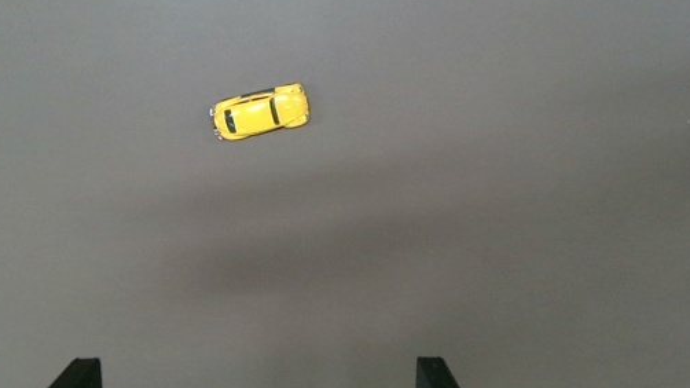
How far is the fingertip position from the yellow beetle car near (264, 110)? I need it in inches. 17.1 inches
